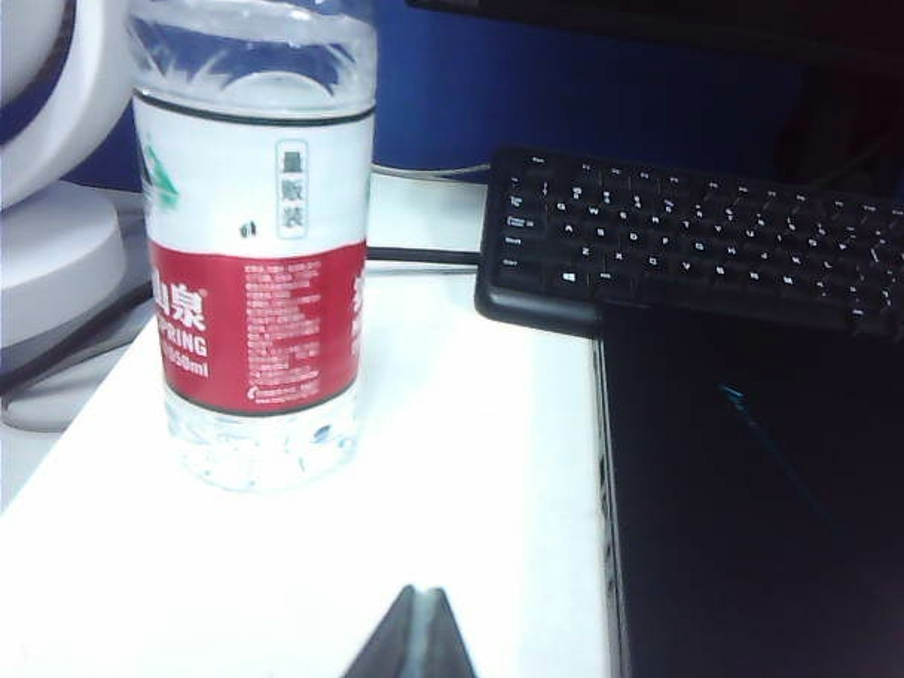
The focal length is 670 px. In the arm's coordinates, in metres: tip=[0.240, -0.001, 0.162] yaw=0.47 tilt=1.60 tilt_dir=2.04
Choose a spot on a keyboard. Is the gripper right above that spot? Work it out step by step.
Keyboard: pixel (583, 232)
Spot straight below the gripper: below the image
Offset right in the image ≈ 0.067 m
Offset up in the image ≈ 0.301 m
Image right, in the arm's axes = (cos(yaw), sin(yaw)) = (cos(0.47), sin(0.47)) = (0.892, 0.453)
Image up, in the arm's axes = (-sin(yaw), cos(yaw)) = (-0.453, 0.892)
Move = offset right × image right + offset up × image up = 0.067 × (0.892, 0.453) + 0.301 × (-0.453, 0.892) = (-0.077, 0.299) m
Target = tip + move = (0.240, -0.001) + (-0.077, 0.299) = (0.163, 0.298) m
Length of the move = √((-0.077)² + 0.299²) = 0.309 m
Lined up (within 0.02 m)? 0.309 ≥ 0.02, so no
